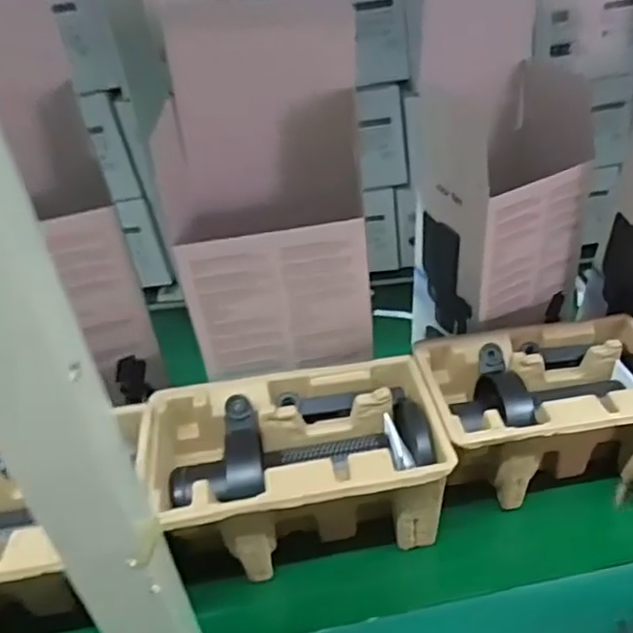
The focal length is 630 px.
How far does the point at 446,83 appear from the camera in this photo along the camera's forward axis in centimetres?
61.1

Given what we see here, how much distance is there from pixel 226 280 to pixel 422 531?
260 millimetres

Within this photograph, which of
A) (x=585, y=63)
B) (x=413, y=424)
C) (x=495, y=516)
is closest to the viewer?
(x=413, y=424)

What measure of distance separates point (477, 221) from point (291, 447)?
0.259 m

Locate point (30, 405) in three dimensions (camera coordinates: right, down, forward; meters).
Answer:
(-0.113, 0.038, 0.278)

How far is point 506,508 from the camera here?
0.530 metres

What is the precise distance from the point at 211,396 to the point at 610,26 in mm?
645

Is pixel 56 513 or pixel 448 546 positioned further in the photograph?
pixel 448 546

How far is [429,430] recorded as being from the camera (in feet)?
1.599

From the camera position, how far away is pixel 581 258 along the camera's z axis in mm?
663

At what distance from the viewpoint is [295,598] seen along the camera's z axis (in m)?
0.528

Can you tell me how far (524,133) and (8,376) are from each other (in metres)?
0.588

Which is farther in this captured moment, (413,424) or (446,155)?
(446,155)

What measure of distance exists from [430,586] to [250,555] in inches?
6.71

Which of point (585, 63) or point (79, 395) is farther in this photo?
point (585, 63)

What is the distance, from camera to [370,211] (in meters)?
0.857

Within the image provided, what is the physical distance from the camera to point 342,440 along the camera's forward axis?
0.536 m

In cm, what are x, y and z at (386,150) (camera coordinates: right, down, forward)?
(9.3, -20.1, 82.0)

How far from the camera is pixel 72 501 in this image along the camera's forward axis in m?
0.306

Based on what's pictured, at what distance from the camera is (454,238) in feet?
2.013

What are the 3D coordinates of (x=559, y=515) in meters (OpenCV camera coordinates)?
(0.229, 0.187, 0.549)

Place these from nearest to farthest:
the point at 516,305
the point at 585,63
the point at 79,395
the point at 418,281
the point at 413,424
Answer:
1. the point at 79,395
2. the point at 413,424
3. the point at 516,305
4. the point at 418,281
5. the point at 585,63

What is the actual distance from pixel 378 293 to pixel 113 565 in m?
0.603
